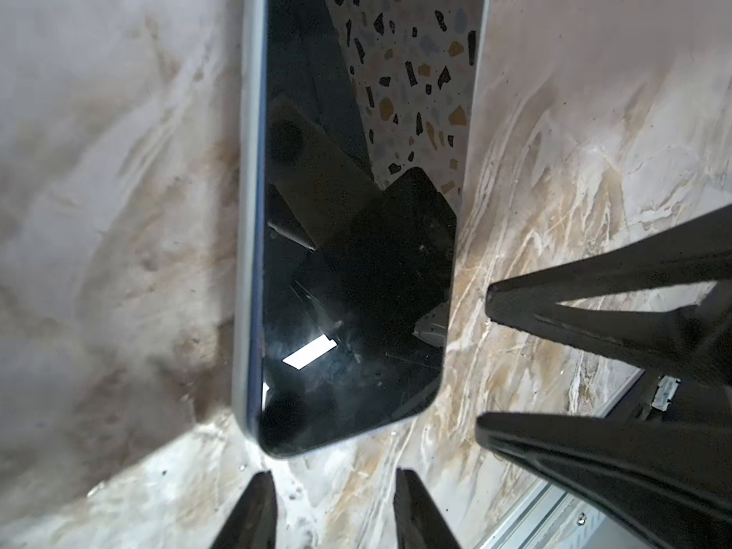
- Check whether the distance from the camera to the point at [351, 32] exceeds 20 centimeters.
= No.
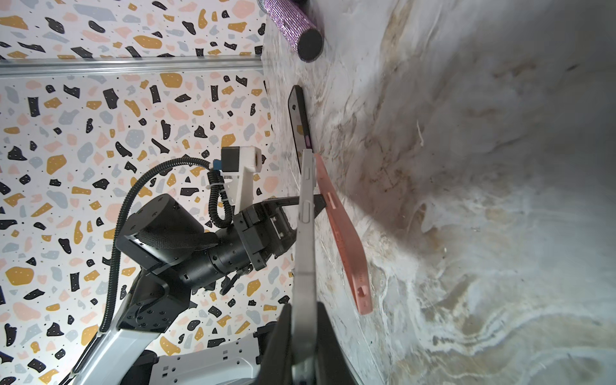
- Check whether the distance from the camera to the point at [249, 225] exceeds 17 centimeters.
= Yes.
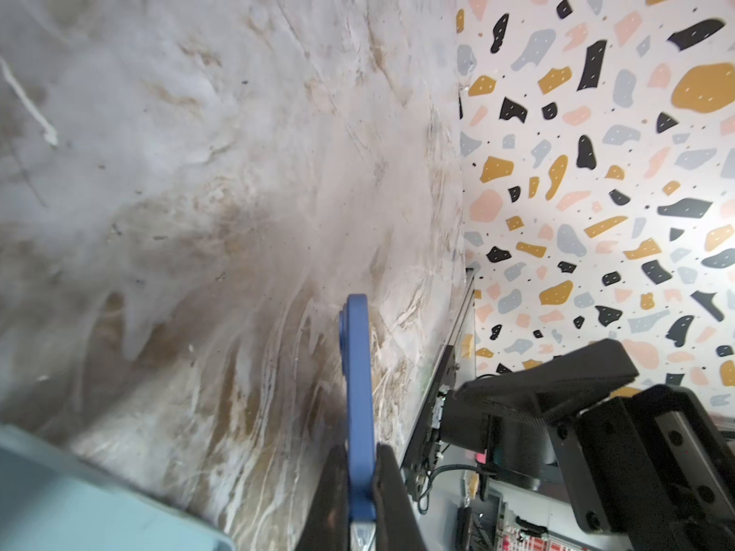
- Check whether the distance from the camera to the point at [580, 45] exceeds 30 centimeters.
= Yes.
